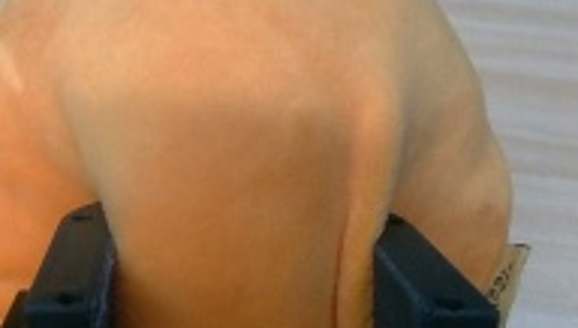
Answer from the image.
Say the depth of the point at [510, 31]. [millimeters] A rough figure will do.
Answer: 292 millimetres.
Roughly how far is the point at [158, 299] from the orange plush toy seen at [212, 148] in the actual scene in millimeters? A rough figure will do.
Answer: 21 millimetres.
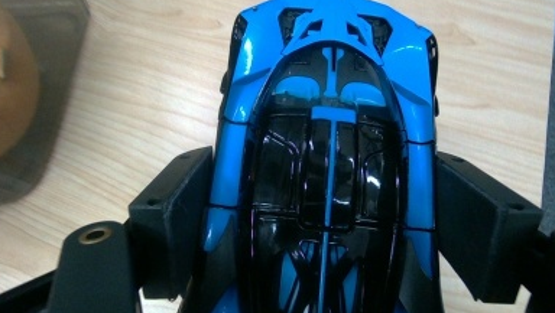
Say the depth of the blue toy car seen at [328, 147]. [millimeters] A rough figure will do.
Answer: 77 millimetres.
Roughly how far is the point at [239, 6] from the blue toy car seen at [328, 147] in the actual scene in millimeters? A rough figure will do.
Answer: 259 millimetres.
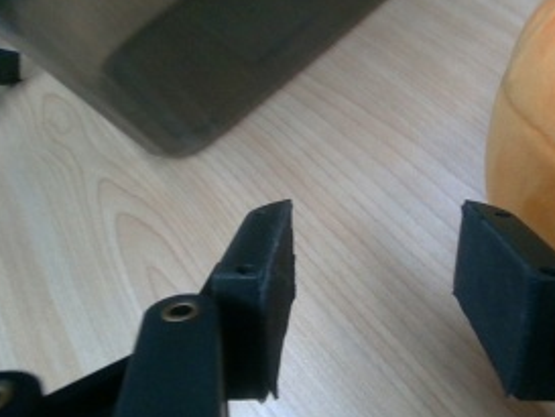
Say the depth of the point at [224, 300]. [millimeters] A rough figure will do.
Answer: 75 millimetres.
Roughly how far is the point at [507, 310] from the point at [224, 300] in the actual scene in millimeters? A rough figure will do.
Answer: 50 millimetres.
